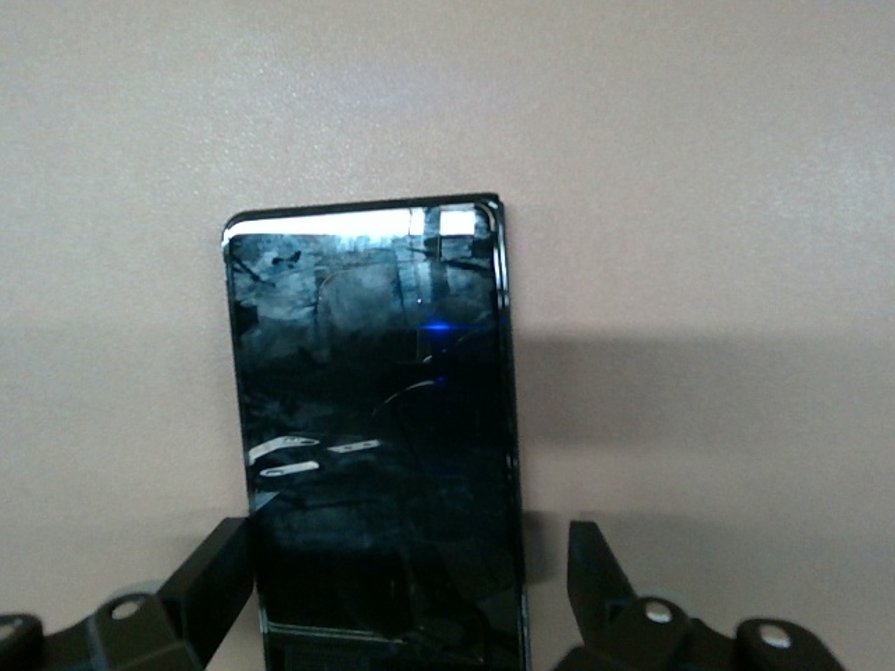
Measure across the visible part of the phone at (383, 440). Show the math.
Physical size ≈ 7.1 cm
Edges: (244, 451), (516, 430)
Size in the image = √((516 − 244)² + (451 − 430)²) = 273 px
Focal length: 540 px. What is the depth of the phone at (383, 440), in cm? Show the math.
Depth = focal length × physical size ÷ size in the image = 540 × 7.1 ÷ 273 = 14.0 cm
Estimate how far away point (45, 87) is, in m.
0.14
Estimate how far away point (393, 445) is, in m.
0.14
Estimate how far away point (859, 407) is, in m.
0.15
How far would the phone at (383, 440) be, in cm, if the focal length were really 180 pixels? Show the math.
Depth = focal length × physical size ÷ size in the image = 180 × 7.1 ÷ 273 = 4.7 cm
